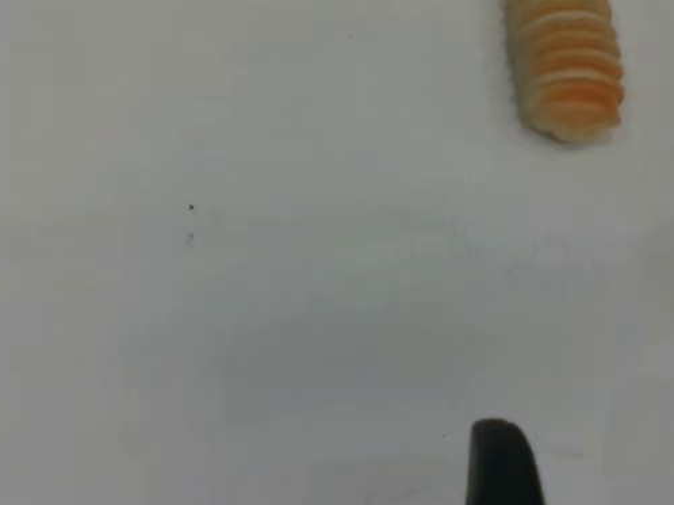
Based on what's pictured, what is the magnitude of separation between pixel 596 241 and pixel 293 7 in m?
0.262

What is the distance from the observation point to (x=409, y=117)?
0.534 metres

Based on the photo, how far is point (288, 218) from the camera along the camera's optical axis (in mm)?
499

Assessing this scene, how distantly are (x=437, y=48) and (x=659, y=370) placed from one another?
10.07 inches

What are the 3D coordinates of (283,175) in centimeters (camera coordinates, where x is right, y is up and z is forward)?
(-3.3, 4.8, 51.4)

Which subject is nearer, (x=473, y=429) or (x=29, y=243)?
(x=473, y=429)

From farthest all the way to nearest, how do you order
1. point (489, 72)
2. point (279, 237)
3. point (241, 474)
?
1. point (489, 72)
2. point (279, 237)
3. point (241, 474)

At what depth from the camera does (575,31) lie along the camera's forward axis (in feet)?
1.675

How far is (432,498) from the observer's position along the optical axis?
16.38 inches

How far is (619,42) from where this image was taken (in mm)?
560

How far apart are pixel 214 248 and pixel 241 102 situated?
4.28 inches

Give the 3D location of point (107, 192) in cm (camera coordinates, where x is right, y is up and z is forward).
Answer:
(-13.8, 3.6, 51.0)

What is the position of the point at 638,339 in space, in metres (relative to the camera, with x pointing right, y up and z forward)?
(0.167, -0.048, 0.455)

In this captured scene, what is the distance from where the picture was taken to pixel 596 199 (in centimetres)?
50.0

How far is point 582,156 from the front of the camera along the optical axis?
1.694 feet

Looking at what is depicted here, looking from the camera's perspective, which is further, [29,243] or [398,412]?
[29,243]

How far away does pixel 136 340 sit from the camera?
462 mm

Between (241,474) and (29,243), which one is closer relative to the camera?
(241,474)

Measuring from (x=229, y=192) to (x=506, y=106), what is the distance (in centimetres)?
18.6

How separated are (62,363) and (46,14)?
259mm

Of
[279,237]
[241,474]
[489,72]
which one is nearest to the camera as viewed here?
[241,474]

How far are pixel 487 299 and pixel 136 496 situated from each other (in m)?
0.217

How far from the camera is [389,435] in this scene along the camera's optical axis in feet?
1.418
